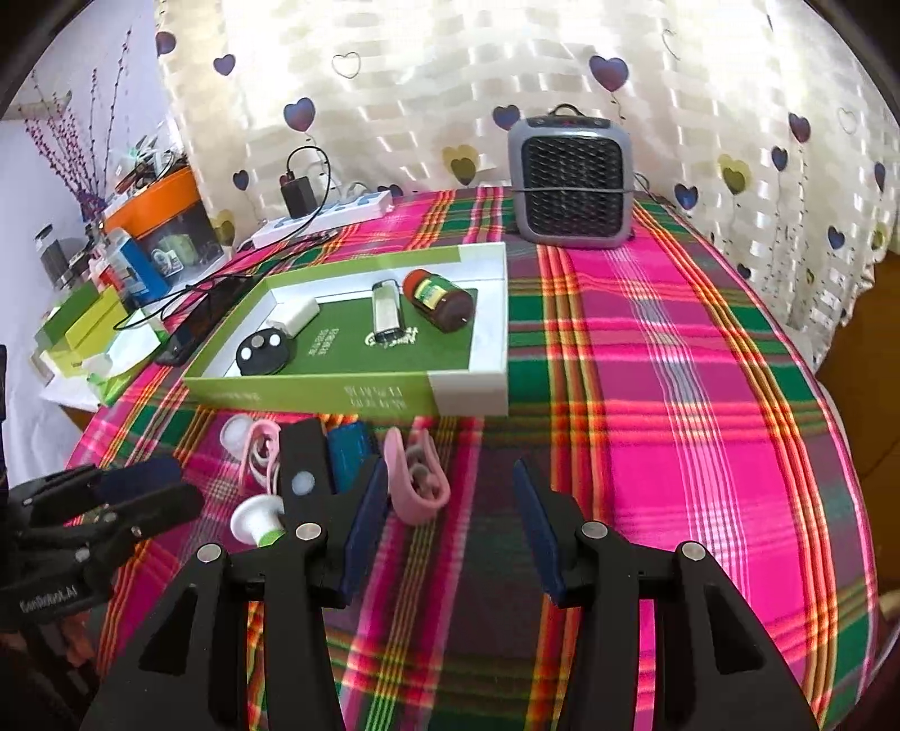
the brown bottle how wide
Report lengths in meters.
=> 0.028 m
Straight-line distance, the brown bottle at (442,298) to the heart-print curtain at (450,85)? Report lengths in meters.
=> 0.424 m
